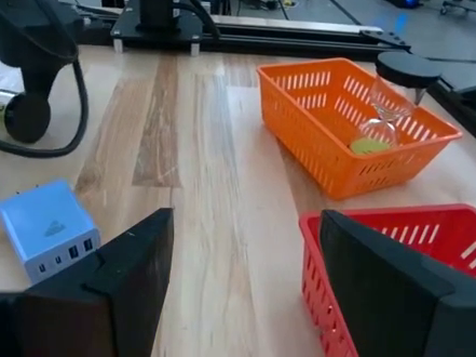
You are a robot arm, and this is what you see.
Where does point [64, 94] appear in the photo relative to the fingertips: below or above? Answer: Above.
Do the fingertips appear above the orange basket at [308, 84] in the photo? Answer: No.
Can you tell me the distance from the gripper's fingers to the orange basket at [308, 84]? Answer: 29.6 cm.
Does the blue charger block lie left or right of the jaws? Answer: Left.
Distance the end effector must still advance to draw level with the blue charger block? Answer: 8.5 cm.
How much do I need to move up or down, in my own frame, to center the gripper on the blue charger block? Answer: Down: 5.6 cm.
